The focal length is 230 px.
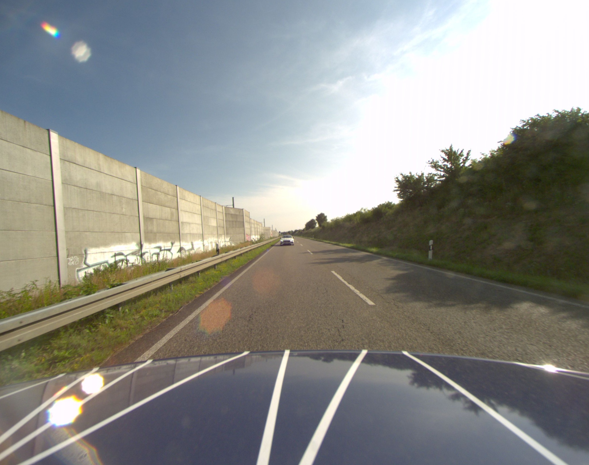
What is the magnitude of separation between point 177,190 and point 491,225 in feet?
70.3

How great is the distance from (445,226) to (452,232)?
1.68 m

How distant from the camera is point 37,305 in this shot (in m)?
5.26

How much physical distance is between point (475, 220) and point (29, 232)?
21393 millimetres

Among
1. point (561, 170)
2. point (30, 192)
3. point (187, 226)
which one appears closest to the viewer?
point (30, 192)

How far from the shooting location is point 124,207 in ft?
41.4

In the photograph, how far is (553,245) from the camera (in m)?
8.72

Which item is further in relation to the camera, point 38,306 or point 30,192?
point 30,192

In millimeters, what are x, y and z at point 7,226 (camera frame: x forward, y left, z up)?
(7287, 9525, 199)

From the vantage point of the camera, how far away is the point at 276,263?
13094 millimetres

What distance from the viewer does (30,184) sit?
805 centimetres

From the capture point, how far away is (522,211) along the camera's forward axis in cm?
1183

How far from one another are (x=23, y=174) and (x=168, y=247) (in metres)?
9.65

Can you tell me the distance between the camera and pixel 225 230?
3183 centimetres

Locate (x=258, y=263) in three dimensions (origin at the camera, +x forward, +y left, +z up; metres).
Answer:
(13.05, 2.12, -1.80)

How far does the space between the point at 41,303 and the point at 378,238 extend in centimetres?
2530

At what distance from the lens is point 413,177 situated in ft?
81.0

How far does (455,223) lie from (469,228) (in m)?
2.02

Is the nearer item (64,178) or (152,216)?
(64,178)

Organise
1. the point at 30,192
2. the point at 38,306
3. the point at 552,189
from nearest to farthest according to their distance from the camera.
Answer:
the point at 38,306 < the point at 30,192 < the point at 552,189

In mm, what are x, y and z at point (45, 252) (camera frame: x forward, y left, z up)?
(8360, 9448, -750)

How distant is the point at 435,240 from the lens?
50.5 feet

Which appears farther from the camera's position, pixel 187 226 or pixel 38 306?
pixel 187 226
